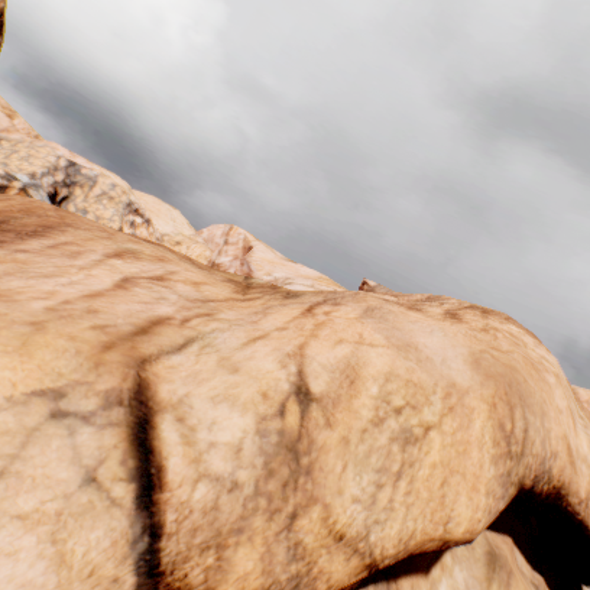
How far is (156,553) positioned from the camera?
3.71 m

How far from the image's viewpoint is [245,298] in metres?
7.96

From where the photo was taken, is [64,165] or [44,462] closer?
[44,462]

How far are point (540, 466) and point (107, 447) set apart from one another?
16.6 ft

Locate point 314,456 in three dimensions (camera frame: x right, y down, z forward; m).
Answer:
(0.21, 1.43, 4.42)

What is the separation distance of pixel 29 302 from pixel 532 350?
6.83 meters

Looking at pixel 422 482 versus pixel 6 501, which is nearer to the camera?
pixel 6 501

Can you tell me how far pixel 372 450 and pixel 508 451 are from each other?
1.97 meters

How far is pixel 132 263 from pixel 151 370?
7.99 ft

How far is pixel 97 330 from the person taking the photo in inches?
179

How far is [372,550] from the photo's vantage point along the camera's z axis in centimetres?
438

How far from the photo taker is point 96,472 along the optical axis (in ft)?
12.2

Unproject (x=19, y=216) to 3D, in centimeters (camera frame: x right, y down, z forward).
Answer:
(-371, -113, 683)

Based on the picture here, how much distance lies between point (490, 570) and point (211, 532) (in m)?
3.86

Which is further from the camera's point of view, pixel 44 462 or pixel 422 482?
pixel 422 482

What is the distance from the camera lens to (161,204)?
57.8 m

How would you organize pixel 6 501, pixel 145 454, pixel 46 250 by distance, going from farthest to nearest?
pixel 46 250 > pixel 145 454 > pixel 6 501

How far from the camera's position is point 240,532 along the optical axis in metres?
3.97

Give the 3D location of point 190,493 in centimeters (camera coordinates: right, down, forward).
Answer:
(-76, 149, 392)

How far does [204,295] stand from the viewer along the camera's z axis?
6.73 metres

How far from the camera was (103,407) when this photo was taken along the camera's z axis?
4.06 metres

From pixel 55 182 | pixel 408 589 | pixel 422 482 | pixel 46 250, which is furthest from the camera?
pixel 55 182

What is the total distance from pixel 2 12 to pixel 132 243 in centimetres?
6832
